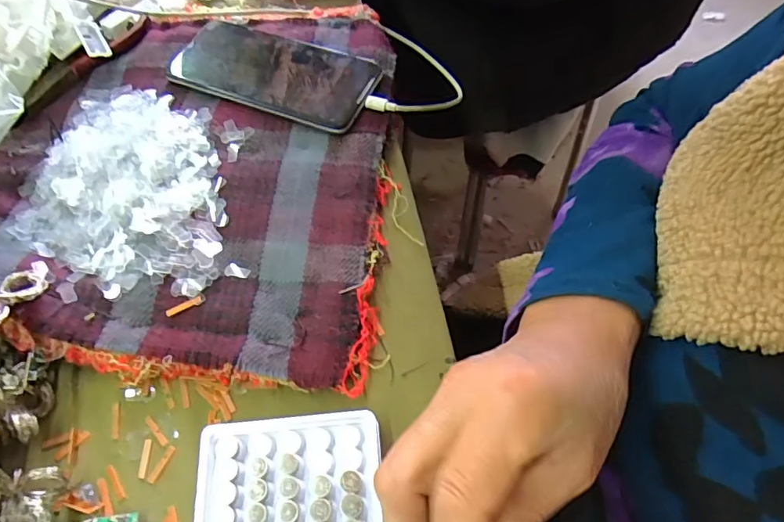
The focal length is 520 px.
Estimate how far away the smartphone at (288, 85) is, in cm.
40.6
